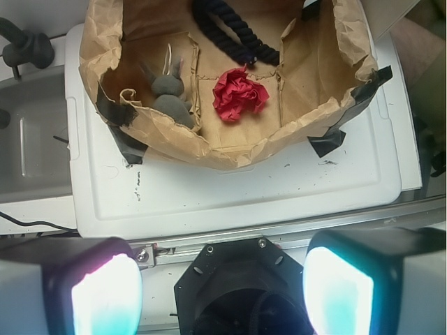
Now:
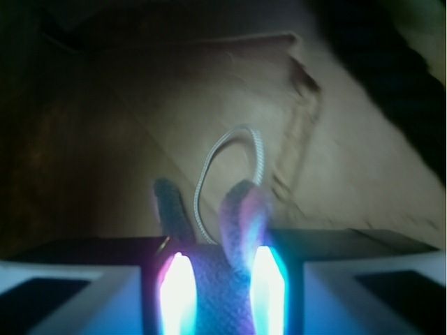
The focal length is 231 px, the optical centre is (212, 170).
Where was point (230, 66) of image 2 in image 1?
[173, 41]
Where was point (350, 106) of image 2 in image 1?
[209, 48]
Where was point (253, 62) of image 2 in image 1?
[180, 39]
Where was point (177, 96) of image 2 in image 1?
[159, 52]
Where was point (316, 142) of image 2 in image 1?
[201, 59]
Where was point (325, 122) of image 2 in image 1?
[203, 53]
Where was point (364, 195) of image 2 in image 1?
[216, 71]
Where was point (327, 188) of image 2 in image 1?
[206, 71]
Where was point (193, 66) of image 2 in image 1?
[162, 43]
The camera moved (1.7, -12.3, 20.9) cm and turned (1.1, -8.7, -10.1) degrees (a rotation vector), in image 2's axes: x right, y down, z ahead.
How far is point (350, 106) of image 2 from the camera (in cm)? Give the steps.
In image 1: (209, 48)
Lens distortion: too large to triangulate
Depth by eye ≈ 8.1 cm
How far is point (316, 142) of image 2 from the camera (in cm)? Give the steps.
In image 1: (201, 59)
Lens distortion: small
Without the rotation = (201, 59) rotated by (-1.1, 8.7, 10.1) degrees = (255, 66)
Parallax in y = 66 - 142 = -76 px
Pixels from centre = 66 - 170 = -104 px
Depth = (focal length × move down - pixels from centre × move ahead) / parallax = (231 × (-12.3) - (-104) × 20.9) / (-76) = (-2841.3 - (-2173.6)) / (-76) = -667.7 / (-76) = 8.8 cm
